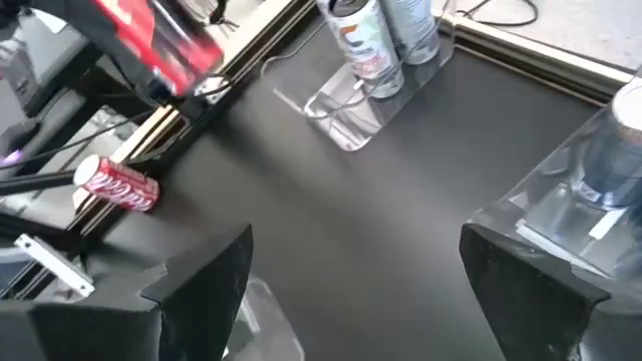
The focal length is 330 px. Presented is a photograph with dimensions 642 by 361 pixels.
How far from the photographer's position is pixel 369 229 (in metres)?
0.423

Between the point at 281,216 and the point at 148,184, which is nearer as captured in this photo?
the point at 281,216

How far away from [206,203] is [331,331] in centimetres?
31.5

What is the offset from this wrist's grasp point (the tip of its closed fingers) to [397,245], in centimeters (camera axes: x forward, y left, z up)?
(29.1, -7.9, -5.8)

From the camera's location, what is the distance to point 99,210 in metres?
0.690

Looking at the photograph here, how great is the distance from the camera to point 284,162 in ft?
1.748

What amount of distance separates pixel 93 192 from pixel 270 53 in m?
0.414

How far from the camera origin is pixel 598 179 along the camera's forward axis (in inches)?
11.68

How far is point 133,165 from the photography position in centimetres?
62.8

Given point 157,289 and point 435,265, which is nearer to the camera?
point 157,289

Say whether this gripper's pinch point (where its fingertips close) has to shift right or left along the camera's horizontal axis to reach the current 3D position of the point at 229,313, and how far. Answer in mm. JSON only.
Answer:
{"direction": "left", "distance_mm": 36}

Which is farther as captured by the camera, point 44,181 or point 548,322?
point 44,181

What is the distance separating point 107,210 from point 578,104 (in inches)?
31.54

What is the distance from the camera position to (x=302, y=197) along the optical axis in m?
0.489

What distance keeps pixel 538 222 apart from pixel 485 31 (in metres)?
0.277

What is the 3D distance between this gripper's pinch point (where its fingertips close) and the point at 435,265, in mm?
297

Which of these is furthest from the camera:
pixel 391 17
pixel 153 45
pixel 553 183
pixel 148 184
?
pixel 148 184

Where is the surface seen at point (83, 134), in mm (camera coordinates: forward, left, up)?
(897, 667, 132)

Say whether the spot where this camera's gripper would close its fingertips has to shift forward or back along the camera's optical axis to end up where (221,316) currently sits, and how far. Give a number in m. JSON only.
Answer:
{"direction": "back", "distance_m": 0.026}

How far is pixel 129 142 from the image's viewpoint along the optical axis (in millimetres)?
744

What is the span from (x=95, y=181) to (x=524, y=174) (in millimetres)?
620

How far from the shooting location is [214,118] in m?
0.663

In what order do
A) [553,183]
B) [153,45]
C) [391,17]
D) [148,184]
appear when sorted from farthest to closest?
[148,184], [391,17], [553,183], [153,45]

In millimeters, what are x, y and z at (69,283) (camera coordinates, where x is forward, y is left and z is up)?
(590, 465, -184)

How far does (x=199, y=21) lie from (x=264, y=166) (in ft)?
0.885

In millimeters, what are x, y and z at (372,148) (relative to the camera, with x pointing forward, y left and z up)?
(473, -70, 48)

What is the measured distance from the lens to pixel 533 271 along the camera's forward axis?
7.3 centimetres
